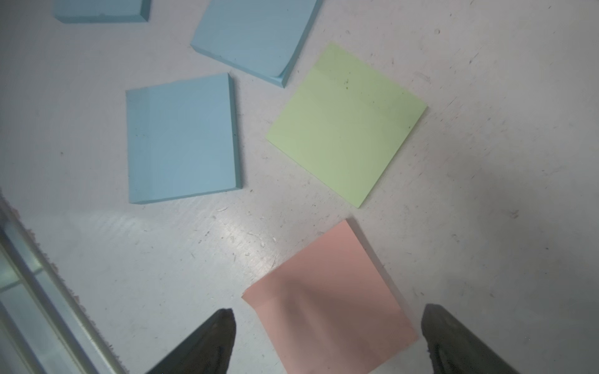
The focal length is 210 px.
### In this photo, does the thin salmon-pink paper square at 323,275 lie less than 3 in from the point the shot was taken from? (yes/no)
no

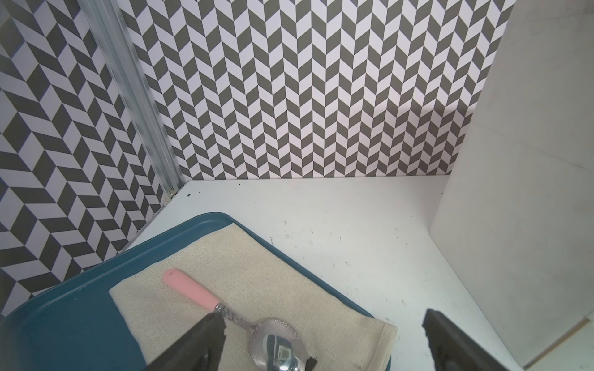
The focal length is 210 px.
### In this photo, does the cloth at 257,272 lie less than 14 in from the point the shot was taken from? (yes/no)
yes

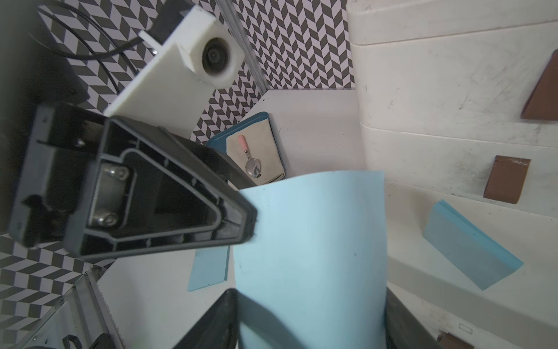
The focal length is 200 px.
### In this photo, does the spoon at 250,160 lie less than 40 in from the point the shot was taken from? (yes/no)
yes

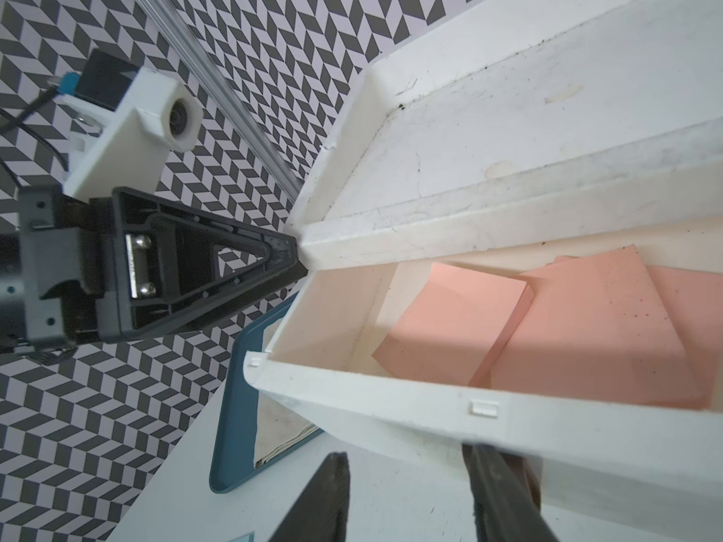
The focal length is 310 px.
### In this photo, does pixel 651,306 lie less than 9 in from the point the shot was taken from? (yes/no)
yes

